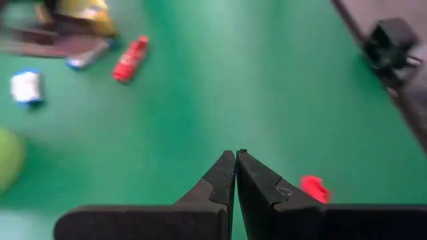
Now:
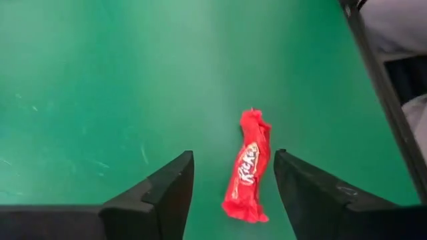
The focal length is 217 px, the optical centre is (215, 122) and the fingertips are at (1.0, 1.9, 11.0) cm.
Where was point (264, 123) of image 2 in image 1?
[324, 188]
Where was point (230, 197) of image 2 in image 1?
out of view
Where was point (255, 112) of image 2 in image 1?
[314, 178]
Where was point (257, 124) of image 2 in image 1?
[318, 188]
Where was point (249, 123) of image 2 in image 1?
[310, 187]
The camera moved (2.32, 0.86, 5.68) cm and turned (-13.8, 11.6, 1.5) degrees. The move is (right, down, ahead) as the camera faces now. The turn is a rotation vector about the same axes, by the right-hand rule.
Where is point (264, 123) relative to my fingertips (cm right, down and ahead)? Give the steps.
Same point in image 1: (324, 188)
Lens distortion: small
Corrected for the turn = (324, 188) rotated by (13.8, -11.6, -1.5) degrees = (271, 129)
Parallax in x = 271 - 264 = 7 px, too small to triangulate
Depth ~ 18.5 cm
Right of the camera = (x - centre x) * depth / focal length = (264 - 215) * 18.5 / 217 = 4.2 cm
Down from the camera = (y - centre y) * depth / focal length = (123 - 122) * 18.5 / 217 = 0.1 cm
Offset = (right, down, depth) - fingertips = (4.2, 0.1, 18.5) - (1.0, 1.9, 11.0) = (3.2, -1.8, 7.5) cm
Is that point where the fingertips would close? no
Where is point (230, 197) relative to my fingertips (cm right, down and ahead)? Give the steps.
Same point in image 1: out of view, so can't triangulate
Depth ~ 17.2 cm
Right of the camera = (x - centre x) * depth / focal length = (230 - 215) * 17.2 / 217 = 1.2 cm
Down from the camera = (y - centre y) * depth / focal length = (197 - 122) * 17.2 / 217 = 5.9 cm
Offset = (right, down, depth) - fingertips = (1.2, 5.9, 17.2) - (1.0, 1.9, 11.0) = (0.2, 4.0, 6.2) cm
Is that point where the fingertips would close? no
